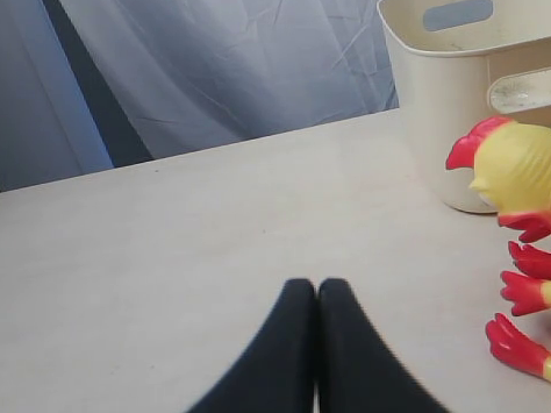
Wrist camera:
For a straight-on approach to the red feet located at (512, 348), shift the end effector 11.0cm to the right and 13.6cm down.
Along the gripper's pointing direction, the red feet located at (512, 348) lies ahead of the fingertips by 16.5cm.
